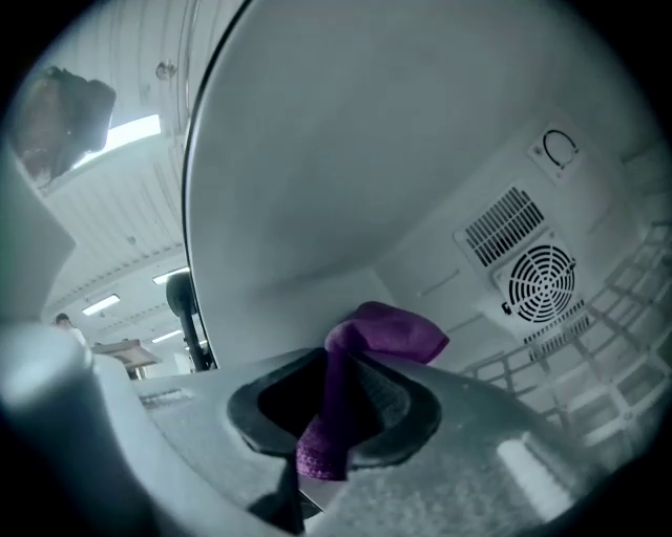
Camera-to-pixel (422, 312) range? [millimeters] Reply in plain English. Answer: In this image, the depth of pixel (422, 312) is roughly 191 mm.
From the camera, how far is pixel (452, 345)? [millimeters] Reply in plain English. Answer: The image puts pixel (452, 345) at a depth of 167 mm.
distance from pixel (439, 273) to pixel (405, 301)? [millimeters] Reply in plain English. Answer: From pixel (439, 273) to pixel (405, 301) it is 59 mm.
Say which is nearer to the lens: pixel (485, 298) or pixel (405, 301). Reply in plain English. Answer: For pixel (485, 298) versus pixel (405, 301), closer to the camera is pixel (485, 298).
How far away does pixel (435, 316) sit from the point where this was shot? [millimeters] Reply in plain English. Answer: The camera is separated from pixel (435, 316) by 180 mm.
